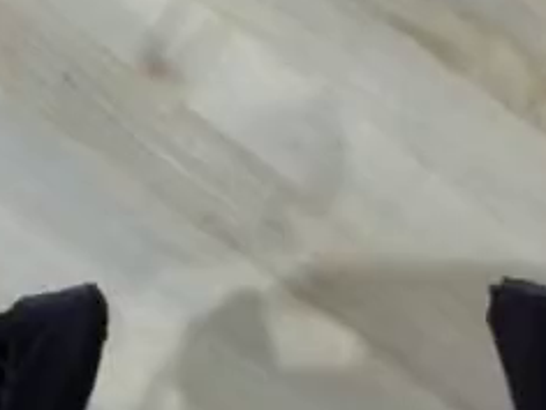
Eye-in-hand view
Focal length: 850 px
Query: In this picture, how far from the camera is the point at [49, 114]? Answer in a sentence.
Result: The camera is 42.3 cm from the point at [49, 114].
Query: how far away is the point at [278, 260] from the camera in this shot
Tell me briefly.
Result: Somewhere near 41.6 cm.
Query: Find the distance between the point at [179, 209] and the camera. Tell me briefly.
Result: Close to 41.9 cm.
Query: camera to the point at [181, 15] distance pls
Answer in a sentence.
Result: It's about 42.5 cm away.
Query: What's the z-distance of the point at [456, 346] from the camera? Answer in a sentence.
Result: The point at [456, 346] sits about 41.1 cm away.
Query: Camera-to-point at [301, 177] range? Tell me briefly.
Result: Roughly 41.8 cm.
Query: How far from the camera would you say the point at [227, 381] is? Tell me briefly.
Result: Depth: 41.3 cm.
